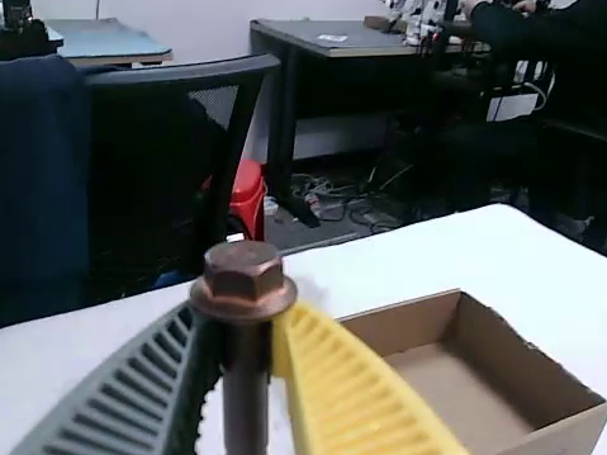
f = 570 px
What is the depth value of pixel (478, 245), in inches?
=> about 26.6 in
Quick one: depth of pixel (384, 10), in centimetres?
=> about 257.8 cm
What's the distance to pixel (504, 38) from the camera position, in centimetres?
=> about 168.7 cm
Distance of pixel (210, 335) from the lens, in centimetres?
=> about 11.4 cm
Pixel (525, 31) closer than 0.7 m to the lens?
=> no
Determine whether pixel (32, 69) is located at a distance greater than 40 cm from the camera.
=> yes
